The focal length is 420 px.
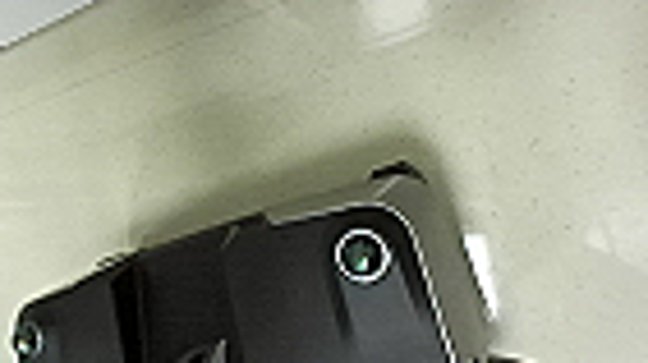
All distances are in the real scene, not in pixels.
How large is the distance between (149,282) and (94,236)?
1.439 feet

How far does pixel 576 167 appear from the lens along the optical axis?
0.61 m

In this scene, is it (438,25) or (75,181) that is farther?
(75,181)

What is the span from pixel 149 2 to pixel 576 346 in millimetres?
972

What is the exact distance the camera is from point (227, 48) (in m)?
0.79

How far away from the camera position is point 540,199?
2.034ft

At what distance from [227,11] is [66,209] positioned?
60.6cm

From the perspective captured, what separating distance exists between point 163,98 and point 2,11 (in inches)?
12.67

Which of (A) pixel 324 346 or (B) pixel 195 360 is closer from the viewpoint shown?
(B) pixel 195 360

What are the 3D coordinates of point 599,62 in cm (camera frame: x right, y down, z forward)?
(38.7, -16.9, 60.5)

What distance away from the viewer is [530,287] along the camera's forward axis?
2.045 feet

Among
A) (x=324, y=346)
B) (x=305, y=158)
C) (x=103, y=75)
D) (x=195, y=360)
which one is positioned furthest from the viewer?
(x=103, y=75)

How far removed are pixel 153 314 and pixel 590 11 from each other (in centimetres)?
75.4

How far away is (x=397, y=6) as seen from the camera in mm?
690

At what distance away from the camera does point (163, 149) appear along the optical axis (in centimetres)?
85.4

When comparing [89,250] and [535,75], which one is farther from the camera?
[89,250]

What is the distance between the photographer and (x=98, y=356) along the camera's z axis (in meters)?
0.56

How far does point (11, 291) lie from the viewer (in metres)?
1.05

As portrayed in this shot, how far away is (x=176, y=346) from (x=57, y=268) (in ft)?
2.02

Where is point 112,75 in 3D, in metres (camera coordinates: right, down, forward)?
(-0.464, -0.233, 0.889)

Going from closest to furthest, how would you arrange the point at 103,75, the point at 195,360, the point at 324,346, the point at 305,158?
the point at 195,360 < the point at 324,346 < the point at 305,158 < the point at 103,75

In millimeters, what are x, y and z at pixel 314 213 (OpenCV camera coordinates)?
(-10, 35, 448)

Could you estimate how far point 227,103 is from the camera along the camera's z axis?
80.0 cm
